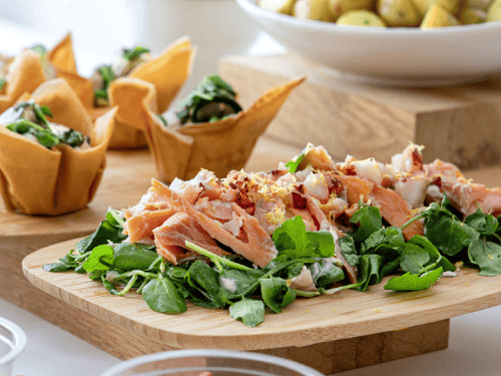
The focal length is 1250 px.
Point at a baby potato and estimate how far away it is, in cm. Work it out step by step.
Pixel: (361, 19)
Edges: (339, 18), (384, 22)
Size in pixels = sqrt((384 - 339)^2 + (22 - 18)^2) = 45 px
True size ≈ 3.0 cm
Depth = focal length * true size / size in pixels = 1250 * 3.0 / 45 = 83.3 cm
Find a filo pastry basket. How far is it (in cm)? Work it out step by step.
Pixel: (206, 135)
Edges: (148, 145), (303, 79)
Size in pixels = sqrt((303 - 148)^2 + (145 - 79)^2) = 168 px
True size ≈ 10.2 cm
Depth = focal length * true size / size in pixels = 1250 * 10.2 / 168 = 75.9 cm
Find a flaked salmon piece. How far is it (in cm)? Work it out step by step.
Pixel: (213, 228)
Edges: (151, 182), (276, 256)
Size in pixels = sqrt((276 - 151)^2 + (256 - 182)^2) = 145 px
True size ≈ 6.9 cm
Depth = focal length * true size / size in pixels = 1250 * 6.9 / 145 = 59.5 cm
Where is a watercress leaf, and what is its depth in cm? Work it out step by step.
Pixel: (414, 281)
Edges: (384, 287), (441, 276)
Size in pixels = sqrt((441 - 384)^2 + (287 - 276)^2) = 58 px
True size ≈ 2.8 cm
Depth = focal length * true size / size in pixels = 1250 * 2.8 / 58 = 60.3 cm
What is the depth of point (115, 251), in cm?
60.7
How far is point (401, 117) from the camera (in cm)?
81.4
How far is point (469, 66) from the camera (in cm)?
81.9
